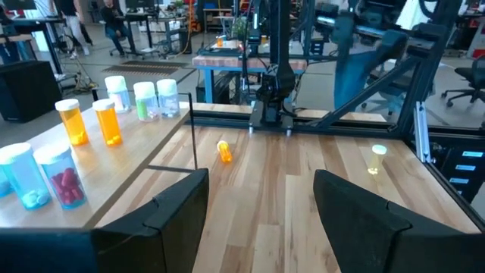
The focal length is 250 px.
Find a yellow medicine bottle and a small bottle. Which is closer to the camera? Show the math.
Yellow medicine bottle: pixel (223, 146), depth ≈ 59.8 cm
Small bottle: pixel (103, 106), depth ≈ 32.7 cm
Depths: 32.7 < 59.8
Closer: small bottle
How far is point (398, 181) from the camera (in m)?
0.516
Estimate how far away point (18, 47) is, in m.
2.990
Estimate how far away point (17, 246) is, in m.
0.034
